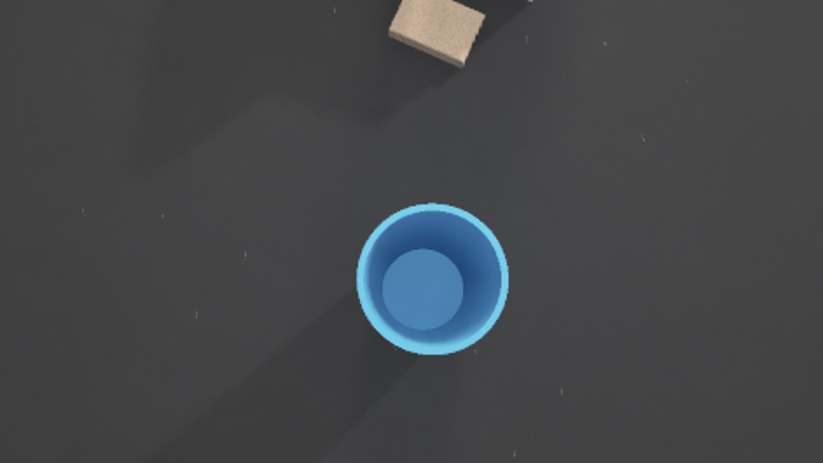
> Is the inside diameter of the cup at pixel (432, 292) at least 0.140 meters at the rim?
No
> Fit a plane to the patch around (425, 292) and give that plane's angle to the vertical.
90°
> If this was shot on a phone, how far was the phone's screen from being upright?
81°
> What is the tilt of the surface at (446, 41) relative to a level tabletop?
1°
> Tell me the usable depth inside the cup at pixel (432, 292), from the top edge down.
0.099 meters
